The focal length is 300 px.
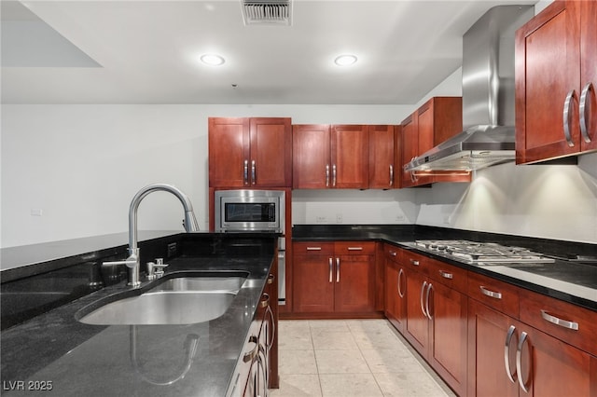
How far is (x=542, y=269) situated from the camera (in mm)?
1543

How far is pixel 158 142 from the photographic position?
13.1 feet

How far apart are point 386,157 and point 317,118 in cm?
106

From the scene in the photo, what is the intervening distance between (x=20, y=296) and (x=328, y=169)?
301 centimetres

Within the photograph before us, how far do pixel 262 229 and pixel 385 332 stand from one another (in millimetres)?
1651

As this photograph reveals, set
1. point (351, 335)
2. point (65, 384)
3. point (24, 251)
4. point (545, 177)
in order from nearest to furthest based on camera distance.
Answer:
point (65, 384) → point (24, 251) → point (545, 177) → point (351, 335)

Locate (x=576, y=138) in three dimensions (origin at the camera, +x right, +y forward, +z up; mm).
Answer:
(1230, 1325, 266)

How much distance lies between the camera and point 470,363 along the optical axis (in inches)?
69.0

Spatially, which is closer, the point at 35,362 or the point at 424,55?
the point at 35,362

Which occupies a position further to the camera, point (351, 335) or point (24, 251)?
point (351, 335)

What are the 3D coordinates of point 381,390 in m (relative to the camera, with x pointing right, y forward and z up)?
(0.57, 2.06, -1.32)

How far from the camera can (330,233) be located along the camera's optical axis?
150 inches

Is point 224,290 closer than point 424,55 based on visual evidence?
Yes

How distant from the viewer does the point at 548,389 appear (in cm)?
121

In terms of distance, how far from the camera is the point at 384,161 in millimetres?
3598

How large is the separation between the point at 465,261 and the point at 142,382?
1.77 m

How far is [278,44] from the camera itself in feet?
8.05

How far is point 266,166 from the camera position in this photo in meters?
3.43

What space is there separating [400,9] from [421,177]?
166 cm

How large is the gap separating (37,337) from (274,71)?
9.13ft

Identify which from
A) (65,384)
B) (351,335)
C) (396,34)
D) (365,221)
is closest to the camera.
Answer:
(65,384)

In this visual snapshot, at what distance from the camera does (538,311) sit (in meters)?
1.26

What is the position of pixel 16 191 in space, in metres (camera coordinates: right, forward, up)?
(-3.70, 3.94, 0.09)
